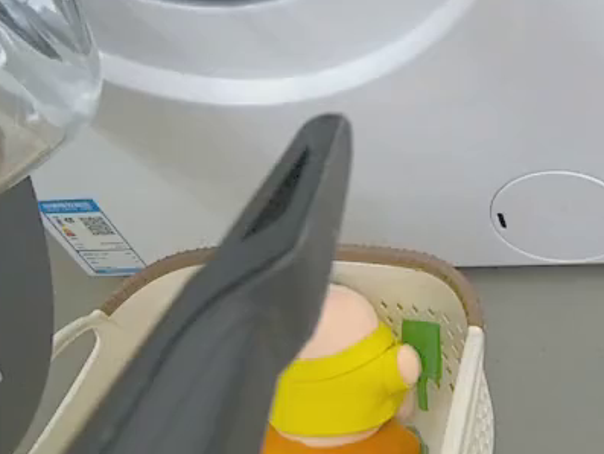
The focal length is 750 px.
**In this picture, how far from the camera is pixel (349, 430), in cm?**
53.5 cm.

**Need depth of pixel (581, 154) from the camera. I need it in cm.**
Depth: 51.6 cm.

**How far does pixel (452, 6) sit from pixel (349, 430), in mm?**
About 290 mm.

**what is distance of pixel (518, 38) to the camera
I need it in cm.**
45.6 cm or so.

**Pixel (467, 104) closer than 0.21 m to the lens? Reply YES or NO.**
NO

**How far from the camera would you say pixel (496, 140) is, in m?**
The depth is 0.530 m.

